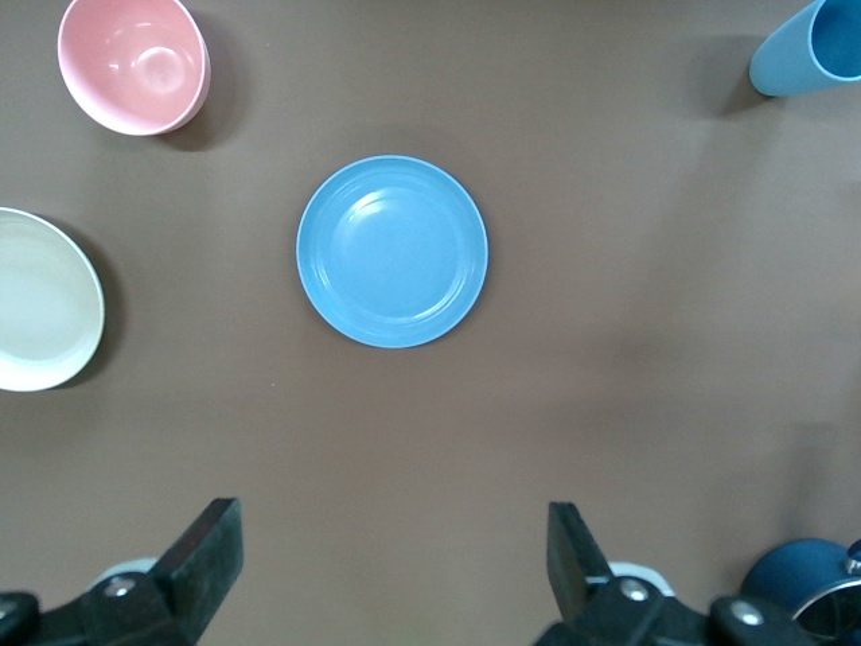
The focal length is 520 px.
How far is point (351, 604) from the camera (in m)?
0.648
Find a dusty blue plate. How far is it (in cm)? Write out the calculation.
Pixel: (393, 252)
Endpoints: (296, 251), (489, 251)
Apparent span = 489 - 296 = 193 px
Physical span ≈ 20.1 cm
Depth = focal length · physical span / apparent span = 520 · 20.1 / 193 = 54.2 cm
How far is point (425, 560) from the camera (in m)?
0.635
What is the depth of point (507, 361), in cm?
58.6
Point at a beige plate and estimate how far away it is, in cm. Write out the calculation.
Pixel: (42, 298)
Endpoints: (52, 224), (52, 388)
Apparent span = 388 - 224 = 164 px
Physical span ≈ 17.9 cm
Depth = focal length · physical span / apparent span = 520 · 17.9 / 164 = 56.8 cm
